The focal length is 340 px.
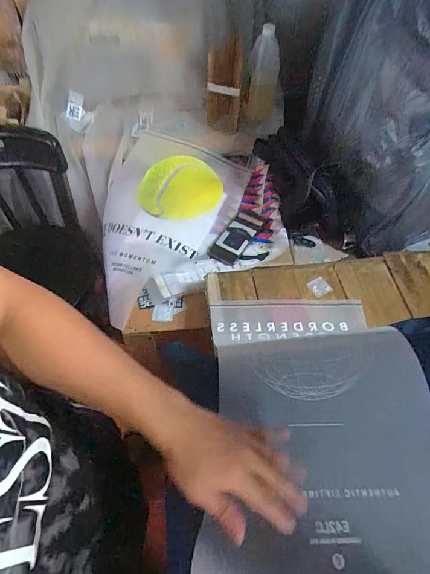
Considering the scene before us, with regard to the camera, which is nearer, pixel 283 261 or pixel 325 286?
pixel 325 286

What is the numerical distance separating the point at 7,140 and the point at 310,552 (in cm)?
110.5

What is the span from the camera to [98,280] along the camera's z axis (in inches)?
51.79

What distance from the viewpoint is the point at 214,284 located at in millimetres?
763

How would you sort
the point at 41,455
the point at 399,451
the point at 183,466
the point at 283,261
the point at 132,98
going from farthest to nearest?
the point at 132,98 → the point at 283,261 → the point at 399,451 → the point at 183,466 → the point at 41,455

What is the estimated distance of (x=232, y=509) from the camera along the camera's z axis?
0.337m

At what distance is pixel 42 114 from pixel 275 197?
29.22 inches

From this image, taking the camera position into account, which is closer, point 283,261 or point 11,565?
point 11,565

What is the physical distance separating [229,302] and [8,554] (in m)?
0.539

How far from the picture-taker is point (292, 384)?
1.573 ft

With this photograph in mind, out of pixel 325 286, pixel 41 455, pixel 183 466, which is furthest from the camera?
pixel 325 286

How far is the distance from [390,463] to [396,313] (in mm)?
367

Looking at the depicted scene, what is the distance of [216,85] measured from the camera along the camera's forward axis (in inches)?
36.01

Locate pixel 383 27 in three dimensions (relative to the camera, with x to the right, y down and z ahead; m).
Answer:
(0.323, -0.497, 0.655)

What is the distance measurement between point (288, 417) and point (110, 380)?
243mm

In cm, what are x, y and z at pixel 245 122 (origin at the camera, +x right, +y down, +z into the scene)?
(9.6, -51.7, 107.7)

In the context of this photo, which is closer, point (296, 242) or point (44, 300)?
point (44, 300)

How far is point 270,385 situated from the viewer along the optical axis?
0.479 metres

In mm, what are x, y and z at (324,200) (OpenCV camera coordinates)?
(267, -211, 837)

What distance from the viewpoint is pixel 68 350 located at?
350mm

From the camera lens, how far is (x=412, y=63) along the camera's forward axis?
64.2 centimetres

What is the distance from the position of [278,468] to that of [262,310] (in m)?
0.372

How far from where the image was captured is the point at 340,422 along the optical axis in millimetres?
452
